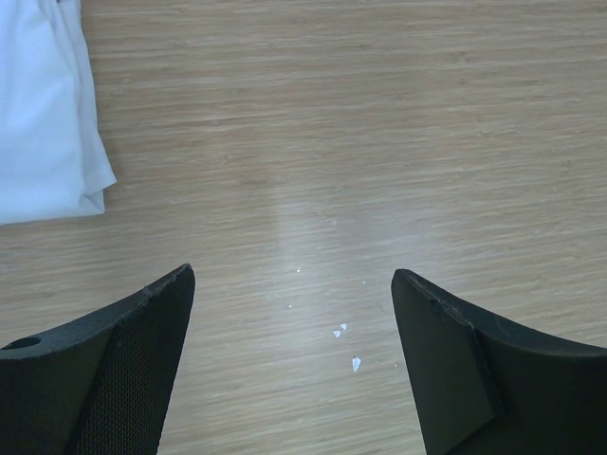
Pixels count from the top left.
**Question:** Work out how far pixel 580,28 is from pixel 505,50. (in meters)
**Answer:** 0.095

**Question:** is pixel 158,384 behind pixel 569,174 depth-wise
(Y/N)
**Answer:** N

**Question:** Please report the distance between the lens and pixel 580,28. (in meters)
**Answer:** 0.405

**Question:** Kindly provide the distance between pixel 329,137 and pixel 158,384. (in meters)
**Answer:** 0.303

**Question:** Report the depth value at pixel 502,237. (in meters)
**Answer:** 0.415

**Question:** Depth of pixel 505,50 from the viewer, in meters?
**Answer:** 0.393

**Question:** Is pixel 329,137 nearer the camera than pixel 573,217 is? (Y/N)
**Answer:** Y

